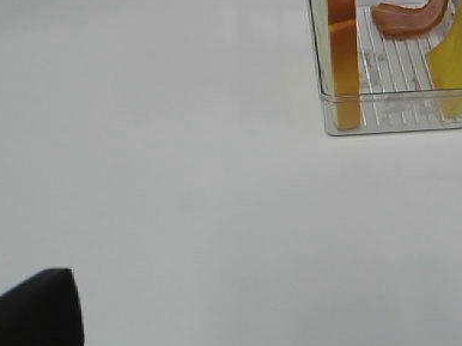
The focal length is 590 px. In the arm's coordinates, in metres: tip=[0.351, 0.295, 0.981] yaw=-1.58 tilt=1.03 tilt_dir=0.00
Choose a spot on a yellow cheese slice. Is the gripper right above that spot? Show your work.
Yellow cheese slice: pixel (457, 60)
Spot straight below the gripper: below the picture
Gap right in the picture ≈ 0.123 m
Gap up in the picture ≈ 0.321 m
Picture right, in the arm's axes = (cos(yaw), sin(yaw)) = (cos(-1.58), sin(-1.58)) = (-0.009, -1.000)
Picture up, in the arm's axes = (-sin(yaw), cos(yaw)) = (1.000, -0.009)
Move = gap right · picture right + gap up · picture up = 0.123 · (-0.009, -1.000) + 0.321 · (1.000, -0.009) = (0.320, -0.126) m
Target = tip + move = (0.351, 0.295) + (0.320, -0.126) = (0.671, 0.169) m
Distance to move = √(0.320² + (-0.126)²) = 0.344 m
Lined up (within 0.02 m)? 0.344 ≥ 0.02, so no
